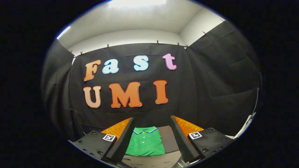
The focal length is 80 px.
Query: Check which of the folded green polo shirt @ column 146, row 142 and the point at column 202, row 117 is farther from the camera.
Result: point at column 202, row 117
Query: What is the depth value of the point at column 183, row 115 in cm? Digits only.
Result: 85.8
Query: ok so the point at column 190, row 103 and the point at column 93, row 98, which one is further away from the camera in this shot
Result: point at column 190, row 103
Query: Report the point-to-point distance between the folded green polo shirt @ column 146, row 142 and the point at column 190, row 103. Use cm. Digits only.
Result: 80.0
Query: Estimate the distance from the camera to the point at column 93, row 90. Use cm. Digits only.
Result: 73.7
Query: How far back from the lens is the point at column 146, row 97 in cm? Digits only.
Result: 83.2
